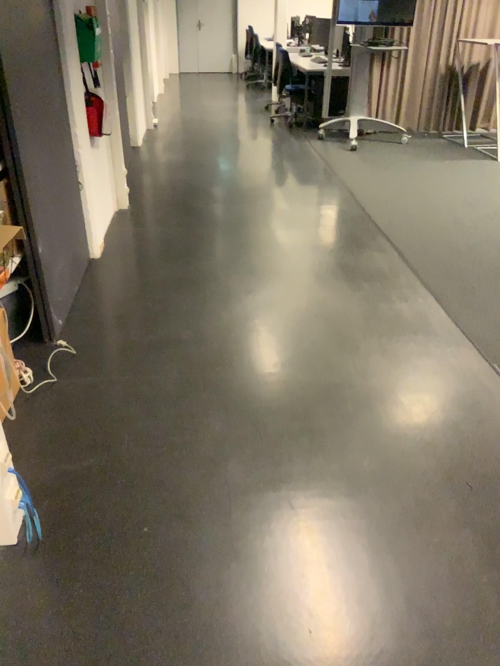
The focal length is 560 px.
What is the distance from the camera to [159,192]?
4922 millimetres

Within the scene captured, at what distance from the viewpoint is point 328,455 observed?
205cm

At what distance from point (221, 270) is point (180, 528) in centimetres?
197

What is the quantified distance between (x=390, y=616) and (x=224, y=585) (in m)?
0.46

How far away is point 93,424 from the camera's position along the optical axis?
2182 mm

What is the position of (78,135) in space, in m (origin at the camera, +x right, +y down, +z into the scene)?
(-1.00, -1.12, 3.26)

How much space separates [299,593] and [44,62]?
254 cm

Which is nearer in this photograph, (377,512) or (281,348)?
(377,512)

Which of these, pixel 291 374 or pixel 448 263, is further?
pixel 448 263

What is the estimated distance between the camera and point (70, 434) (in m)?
2.12

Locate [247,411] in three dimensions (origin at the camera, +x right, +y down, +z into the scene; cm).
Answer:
(-1, 35, 227)

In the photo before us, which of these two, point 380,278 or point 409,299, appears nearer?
point 409,299

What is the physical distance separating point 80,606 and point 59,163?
213cm

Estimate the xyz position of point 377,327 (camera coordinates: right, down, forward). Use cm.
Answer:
(66, 1, 286)

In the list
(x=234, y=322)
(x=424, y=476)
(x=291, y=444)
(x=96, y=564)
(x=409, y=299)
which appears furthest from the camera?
(x=409, y=299)

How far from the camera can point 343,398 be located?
2.35 meters

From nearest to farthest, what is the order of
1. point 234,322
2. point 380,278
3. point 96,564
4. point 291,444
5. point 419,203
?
point 96,564, point 291,444, point 234,322, point 380,278, point 419,203

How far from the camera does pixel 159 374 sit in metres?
2.49

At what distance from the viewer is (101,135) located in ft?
12.7

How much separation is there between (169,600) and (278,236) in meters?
2.85

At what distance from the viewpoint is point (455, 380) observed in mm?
2467

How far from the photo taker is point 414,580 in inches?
63.0

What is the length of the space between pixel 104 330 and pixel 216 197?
91.5 inches
